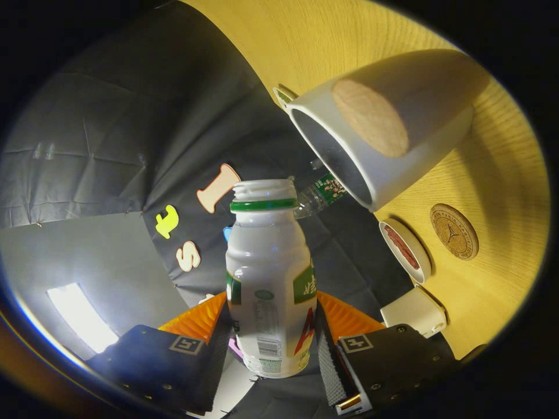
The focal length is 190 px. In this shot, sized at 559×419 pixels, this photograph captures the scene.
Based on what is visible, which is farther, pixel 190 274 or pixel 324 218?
pixel 190 274

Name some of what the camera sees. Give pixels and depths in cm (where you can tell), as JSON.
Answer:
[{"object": "white bottle", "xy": [269, 279], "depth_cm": 8.8}, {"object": "grey cup", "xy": [363, 167]}, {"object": "yellow desk", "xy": [502, 273]}]

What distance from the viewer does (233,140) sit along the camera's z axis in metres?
0.89

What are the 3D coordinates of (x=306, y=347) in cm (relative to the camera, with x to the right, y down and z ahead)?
(2.0, 11.2, 10.1)

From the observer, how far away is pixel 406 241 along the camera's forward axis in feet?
0.90

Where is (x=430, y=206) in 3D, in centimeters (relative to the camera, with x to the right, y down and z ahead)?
(17.3, -0.6, 16.9)

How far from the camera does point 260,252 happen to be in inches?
3.61

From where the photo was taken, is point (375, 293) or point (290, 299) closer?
point (290, 299)

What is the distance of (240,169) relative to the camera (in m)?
0.90

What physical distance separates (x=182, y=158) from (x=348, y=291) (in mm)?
1143

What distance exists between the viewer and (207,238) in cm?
97.0

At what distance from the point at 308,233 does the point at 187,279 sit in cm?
85.0

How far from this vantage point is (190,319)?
0.270 ft

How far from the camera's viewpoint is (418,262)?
249 millimetres

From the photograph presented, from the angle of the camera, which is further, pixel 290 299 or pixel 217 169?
pixel 217 169

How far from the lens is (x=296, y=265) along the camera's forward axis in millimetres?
93

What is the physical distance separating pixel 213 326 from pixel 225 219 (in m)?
0.88

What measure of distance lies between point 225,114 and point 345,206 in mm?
754
